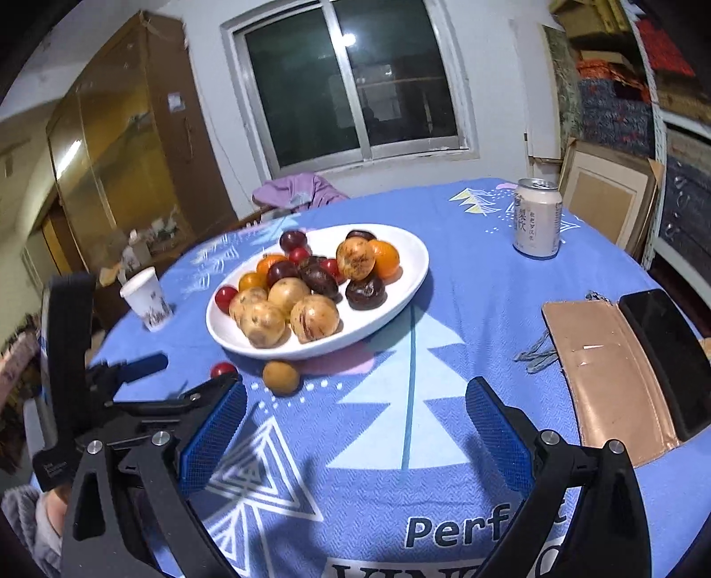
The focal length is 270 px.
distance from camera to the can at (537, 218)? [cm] 25.5 cm
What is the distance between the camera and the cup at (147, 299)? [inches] 12.9 in
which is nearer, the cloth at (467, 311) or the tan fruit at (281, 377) The tan fruit
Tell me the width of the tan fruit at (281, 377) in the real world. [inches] 1.2 in
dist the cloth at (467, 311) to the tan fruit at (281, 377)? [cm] 17.4 cm
